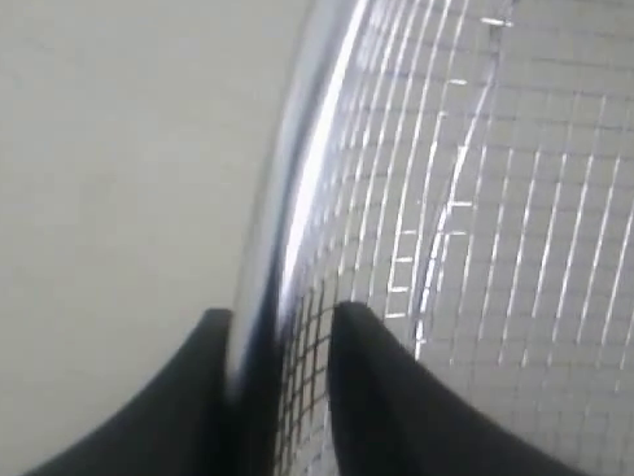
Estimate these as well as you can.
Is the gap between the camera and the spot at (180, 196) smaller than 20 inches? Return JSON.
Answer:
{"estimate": true}
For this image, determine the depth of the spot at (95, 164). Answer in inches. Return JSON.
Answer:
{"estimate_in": 7.4}
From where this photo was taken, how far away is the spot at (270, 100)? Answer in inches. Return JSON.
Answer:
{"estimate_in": 7.0}
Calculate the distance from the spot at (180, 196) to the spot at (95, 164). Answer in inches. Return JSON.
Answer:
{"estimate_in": 1.1}
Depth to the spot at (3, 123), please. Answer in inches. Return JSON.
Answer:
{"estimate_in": 7.4}
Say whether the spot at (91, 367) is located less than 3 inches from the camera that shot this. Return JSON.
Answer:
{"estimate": false}
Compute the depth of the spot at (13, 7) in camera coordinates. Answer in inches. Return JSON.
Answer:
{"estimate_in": 7.3}
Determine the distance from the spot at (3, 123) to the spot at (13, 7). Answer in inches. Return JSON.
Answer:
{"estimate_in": 1.3}
